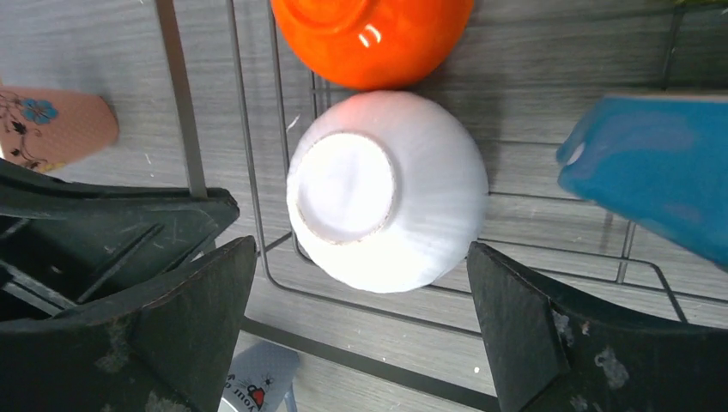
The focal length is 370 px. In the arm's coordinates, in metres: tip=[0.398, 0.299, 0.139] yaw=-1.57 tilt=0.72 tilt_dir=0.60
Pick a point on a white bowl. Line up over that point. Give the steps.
White bowl: at (387, 193)
Going straight down, the gripper lands at: (379, 232)
Offset right in the picture ≈ 0.003 m
Offset up in the picture ≈ 0.018 m
Picture right, in the arm's axes = (cos(yaw), sin(yaw)) = (cos(-1.57), sin(-1.57)) = (0.001, -1.000)
Picture up, in the arm's axes = (-sin(yaw), cos(yaw)) = (1.000, 0.001)
Move = offset right * picture right + offset up * picture up = 0.003 * (0.001, -1.000) + 0.018 * (1.000, 0.001) = (0.018, -0.003) m
New position = tip + move = (0.398, 0.299) + (0.018, -0.003) = (0.416, 0.296) m
Length of the move = sqrt(0.018^2 + (-0.003)^2) = 0.018 m
Lined up already (within 0.02 m)? 0.018 < 0.02, so yes
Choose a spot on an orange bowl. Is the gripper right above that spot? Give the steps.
Orange bowl: at (373, 43)
Going straight down, the gripper lands at: (379, 232)
Offset right in the picture ≈ -0.015 m
Offset up in the picture ≈ 0.081 m
Picture right, in the arm's axes = (cos(yaw), sin(yaw)) = (cos(-1.57), sin(-1.57)) = (0.001, -1.000)
Picture up, in the arm's axes = (-sin(yaw), cos(yaw)) = (1.000, 0.001)
Move = offset right * picture right + offset up * picture up = -0.015 * (0.001, -1.000) + 0.081 * (1.000, 0.001) = (0.081, 0.015) m
New position = tip + move = (0.398, 0.299) + (0.081, 0.015) = (0.479, 0.314) m
Length of the move = sqrt(0.081^2 + 0.015^2) = 0.082 m
Lined up (within 0.02 m)? 0.082 >= 0.02, so no
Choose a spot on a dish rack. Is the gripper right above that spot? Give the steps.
Dish rack: at (385, 371)
Going straight down, the gripper lands at: (379, 232)
Offset right in the picture ≈ -0.037 m
Offset up in the picture ≈ -0.172 m
Picture right, in the arm's axes = (cos(yaw), sin(yaw)) = (cos(-1.57), sin(-1.57)) = (0.001, -1.000)
Picture up, in the arm's axes = (-sin(yaw), cos(yaw)) = (1.000, 0.001)
Move = offset right * picture right + offset up * picture up = -0.037 * (0.001, -1.000) + (-0.172) * (1.000, 0.001) = (-0.172, 0.037) m
New position = tip + move = (0.398, 0.299) + (-0.172, 0.037) = (0.226, 0.336) m
Length of the move = sqrt((-0.172)^2 + 0.037^2) = 0.176 m
Lined up (within 0.02 m)? 0.176 >= 0.02, so no
